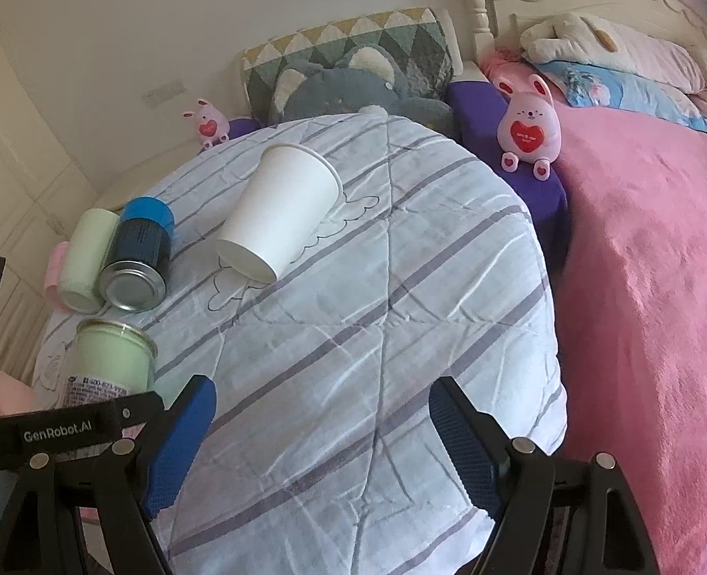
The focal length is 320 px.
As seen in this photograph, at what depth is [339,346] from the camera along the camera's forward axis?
183 mm

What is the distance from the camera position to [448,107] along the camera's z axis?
26.97 inches

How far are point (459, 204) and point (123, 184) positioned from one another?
1714 mm

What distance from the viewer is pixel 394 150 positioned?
303 millimetres

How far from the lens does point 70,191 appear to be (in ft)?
4.540

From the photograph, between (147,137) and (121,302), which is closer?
(121,302)

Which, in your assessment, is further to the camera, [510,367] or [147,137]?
[147,137]

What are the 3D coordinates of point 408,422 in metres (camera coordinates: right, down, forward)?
(0.028, 0.065, 0.147)

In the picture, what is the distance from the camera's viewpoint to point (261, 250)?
0.642 feet

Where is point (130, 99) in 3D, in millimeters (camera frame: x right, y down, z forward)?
(-1038, -923, 1093)

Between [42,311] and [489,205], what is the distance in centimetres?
213.8

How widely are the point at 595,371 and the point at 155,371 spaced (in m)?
0.520

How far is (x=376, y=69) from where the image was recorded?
2.443 ft

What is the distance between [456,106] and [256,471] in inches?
31.74

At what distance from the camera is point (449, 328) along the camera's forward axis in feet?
0.570

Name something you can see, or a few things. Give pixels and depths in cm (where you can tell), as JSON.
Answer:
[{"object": "pink bed", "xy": [643, 278]}, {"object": "pale green cup", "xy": [85, 262], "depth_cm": 25.2}, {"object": "blue-capped metal can", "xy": [137, 256], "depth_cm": 22.5}, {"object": "white paper cup", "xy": [279, 214], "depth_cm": 20.3}, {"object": "round table", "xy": [379, 304], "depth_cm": 19.5}]

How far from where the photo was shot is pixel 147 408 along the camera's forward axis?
15.2cm
